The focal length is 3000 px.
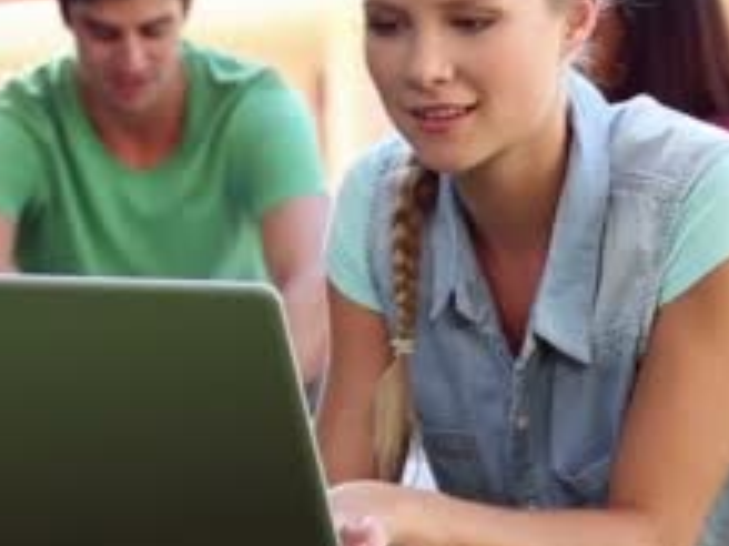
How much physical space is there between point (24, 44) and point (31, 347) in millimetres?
14646

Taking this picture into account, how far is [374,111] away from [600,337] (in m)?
13.4

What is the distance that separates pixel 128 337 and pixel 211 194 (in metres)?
3.75

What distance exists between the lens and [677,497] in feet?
11.6

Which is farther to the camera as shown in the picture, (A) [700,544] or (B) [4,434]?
(A) [700,544]

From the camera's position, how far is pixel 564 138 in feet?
12.5

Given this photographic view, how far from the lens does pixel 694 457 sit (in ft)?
11.6

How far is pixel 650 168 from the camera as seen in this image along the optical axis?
3.74 meters

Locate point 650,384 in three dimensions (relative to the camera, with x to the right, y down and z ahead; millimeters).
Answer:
(340, 132, 3555)

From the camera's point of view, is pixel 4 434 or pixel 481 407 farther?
pixel 481 407

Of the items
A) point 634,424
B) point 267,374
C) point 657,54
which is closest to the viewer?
point 267,374

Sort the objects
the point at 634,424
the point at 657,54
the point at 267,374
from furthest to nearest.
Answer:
the point at 657,54 → the point at 634,424 → the point at 267,374

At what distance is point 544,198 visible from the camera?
383 centimetres

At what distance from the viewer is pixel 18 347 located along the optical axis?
10.2 ft

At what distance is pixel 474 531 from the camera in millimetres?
3474

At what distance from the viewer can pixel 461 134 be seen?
11.8 ft

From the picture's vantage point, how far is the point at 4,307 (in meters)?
3.07

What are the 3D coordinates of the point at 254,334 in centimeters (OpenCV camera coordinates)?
(-11, 6, 297)

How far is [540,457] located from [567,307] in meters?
0.25

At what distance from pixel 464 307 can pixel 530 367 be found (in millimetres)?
116

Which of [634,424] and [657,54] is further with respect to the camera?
[657,54]

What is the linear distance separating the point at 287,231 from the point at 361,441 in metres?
2.72

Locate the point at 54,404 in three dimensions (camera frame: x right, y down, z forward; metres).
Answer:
(-0.32, 0.14, 3.16)
